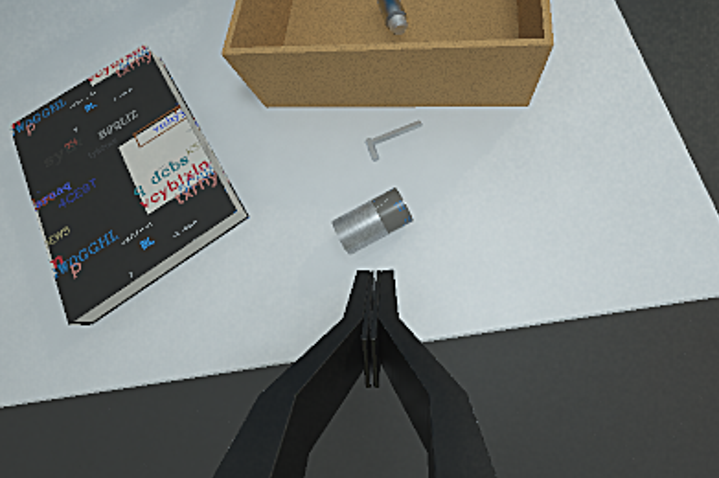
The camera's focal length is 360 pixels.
Is the target, the book @ (122,184), left or right of where the fingers are?
Answer:
left
From the hand camera, give the plug @ (392,10)'s vertical offset from the gripper centerline. Measure in centimeters. Round it. Digits only. Positive means down.
Answer:
-11
Estimate the left/right move needed to align the gripper with pixel (467,125). Measure in centimeters. Round it. Digits only. Count left as positive.
Answer:
-7
How far apart are the fingertips and the hex key @ (387,136)? Measure in centimeters. Round it. Digits only.
Answer:
22
